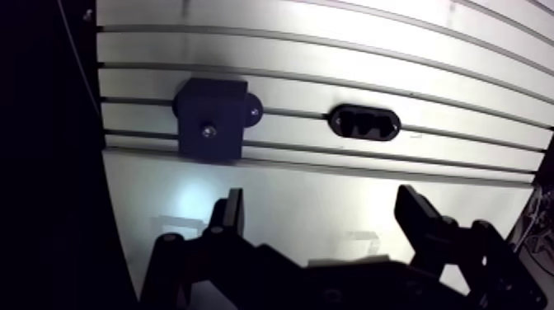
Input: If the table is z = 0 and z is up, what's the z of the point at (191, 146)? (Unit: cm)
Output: 7 cm
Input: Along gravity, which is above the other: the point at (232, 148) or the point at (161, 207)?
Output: The point at (232, 148)
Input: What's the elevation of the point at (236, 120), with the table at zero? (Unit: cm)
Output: 7 cm
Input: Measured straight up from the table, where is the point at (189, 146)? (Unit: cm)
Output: 7 cm
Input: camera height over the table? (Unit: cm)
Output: 39 cm
